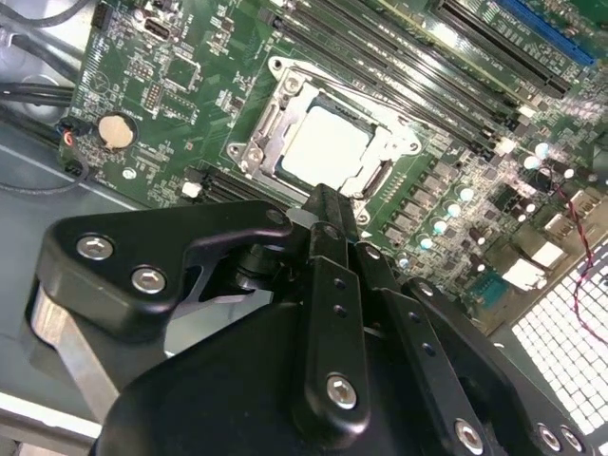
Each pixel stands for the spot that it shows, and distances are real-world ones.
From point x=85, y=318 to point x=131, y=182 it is 19.7 centimeters.
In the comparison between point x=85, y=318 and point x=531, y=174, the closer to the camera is point x=85, y=318.
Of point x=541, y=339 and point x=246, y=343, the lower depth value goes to point x=246, y=343.
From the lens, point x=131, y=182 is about 24.5 centimeters away.
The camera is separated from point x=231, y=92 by 22.0 centimeters.
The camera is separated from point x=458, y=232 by 26.1 centimeters.
